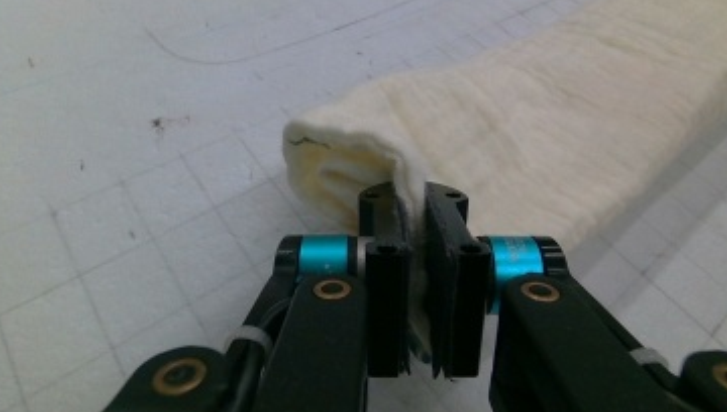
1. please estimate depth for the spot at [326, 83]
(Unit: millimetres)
approximately 174 mm
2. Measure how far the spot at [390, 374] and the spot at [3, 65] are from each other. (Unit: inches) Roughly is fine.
approximately 7 in
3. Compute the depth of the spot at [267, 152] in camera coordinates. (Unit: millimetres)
approximately 151 mm
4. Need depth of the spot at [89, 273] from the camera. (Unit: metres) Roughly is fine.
approximately 0.12 m
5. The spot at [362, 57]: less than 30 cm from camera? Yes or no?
yes
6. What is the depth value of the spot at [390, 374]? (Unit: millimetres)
approximately 81 mm
